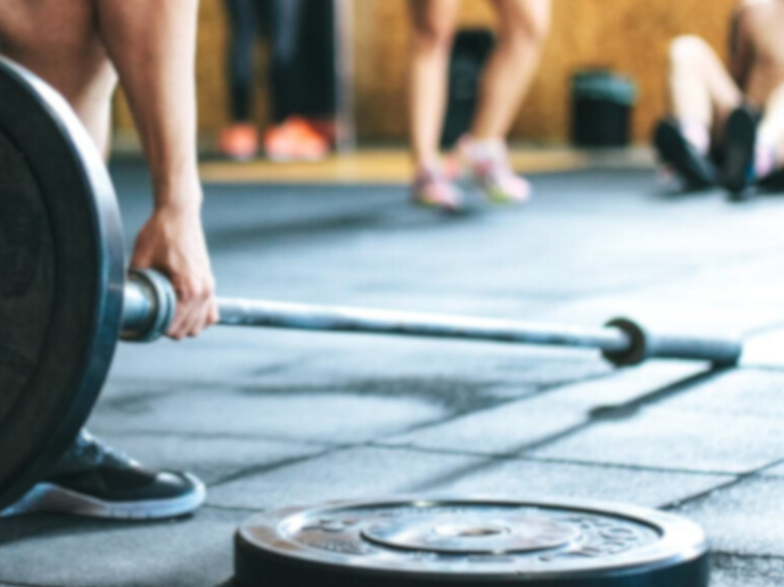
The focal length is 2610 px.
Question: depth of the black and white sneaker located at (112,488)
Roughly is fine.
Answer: 10 ft.

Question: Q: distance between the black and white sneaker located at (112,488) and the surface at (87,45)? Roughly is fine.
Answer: 2 ft.

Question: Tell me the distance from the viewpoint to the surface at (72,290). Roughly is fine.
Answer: 8 ft.

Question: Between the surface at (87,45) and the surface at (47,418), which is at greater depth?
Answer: The surface at (87,45).

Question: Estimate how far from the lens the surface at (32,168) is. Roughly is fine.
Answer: 9 ft.

